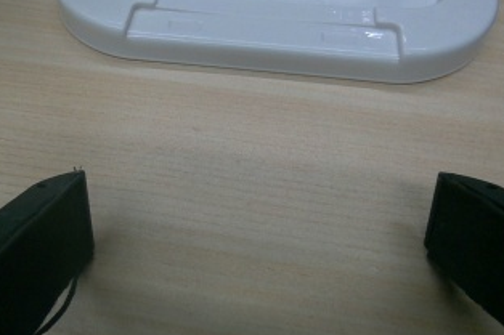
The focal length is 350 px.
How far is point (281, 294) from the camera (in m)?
0.09
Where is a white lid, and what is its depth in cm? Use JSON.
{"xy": [381, 24], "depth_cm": 12.1}
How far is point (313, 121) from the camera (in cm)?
11.7
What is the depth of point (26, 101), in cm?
12.1
